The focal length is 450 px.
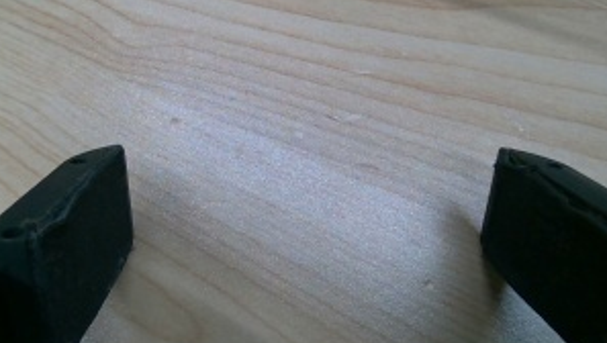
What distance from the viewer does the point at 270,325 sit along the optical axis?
3.70 inches

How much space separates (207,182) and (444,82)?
6.9 centimetres

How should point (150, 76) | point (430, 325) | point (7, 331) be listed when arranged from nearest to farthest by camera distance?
point (7, 331)
point (430, 325)
point (150, 76)

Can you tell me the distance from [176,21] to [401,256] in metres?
0.090

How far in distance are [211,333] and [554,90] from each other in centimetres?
10.8

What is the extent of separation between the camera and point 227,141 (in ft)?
0.366

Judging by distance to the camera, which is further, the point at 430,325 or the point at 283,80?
the point at 283,80

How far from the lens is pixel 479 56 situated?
0.422 feet

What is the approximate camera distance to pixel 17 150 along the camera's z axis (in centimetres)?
10.6

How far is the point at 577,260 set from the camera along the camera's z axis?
7.0 cm

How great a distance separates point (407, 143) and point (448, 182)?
14mm

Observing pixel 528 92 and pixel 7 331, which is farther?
pixel 528 92

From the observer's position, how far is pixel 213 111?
0.378 ft

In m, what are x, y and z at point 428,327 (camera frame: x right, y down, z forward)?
(0.026, 0.033, 0.096)

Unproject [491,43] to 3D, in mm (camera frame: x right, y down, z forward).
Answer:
(54, -37, 131)

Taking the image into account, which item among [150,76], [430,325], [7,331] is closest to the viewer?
[7,331]

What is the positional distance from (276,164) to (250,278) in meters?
0.029

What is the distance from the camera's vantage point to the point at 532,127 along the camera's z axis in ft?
0.391

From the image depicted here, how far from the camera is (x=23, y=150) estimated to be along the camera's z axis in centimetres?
10.7

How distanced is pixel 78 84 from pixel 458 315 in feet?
0.361

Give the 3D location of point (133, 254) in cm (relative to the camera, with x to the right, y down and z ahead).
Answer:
(-3.9, 1.9, 9.9)

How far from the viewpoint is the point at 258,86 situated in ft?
0.392
